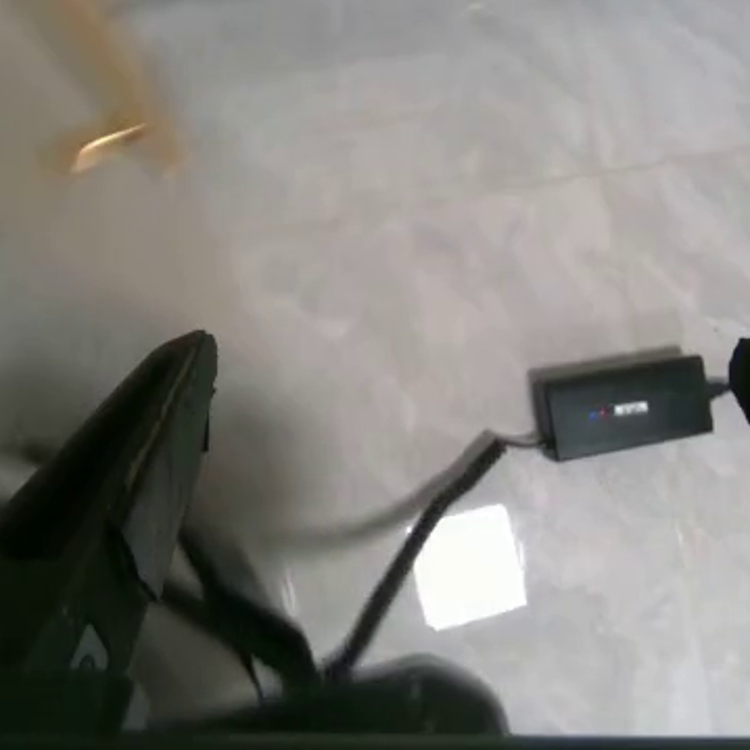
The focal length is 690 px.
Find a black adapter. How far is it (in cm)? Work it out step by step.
Position in the image: (619, 404)
Opposite edges: (538, 417), (713, 386)
Size in the image = √((713 − 538)² + (417 − 386)²) = 178 px
Real size ≈ 20.7 cm
Depth = focal length × real size ÷ size in the image = 690 × 20.7 ÷ 178 = 80.2 cm
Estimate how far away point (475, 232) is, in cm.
81.1
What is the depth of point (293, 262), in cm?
78.0
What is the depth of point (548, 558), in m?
0.81
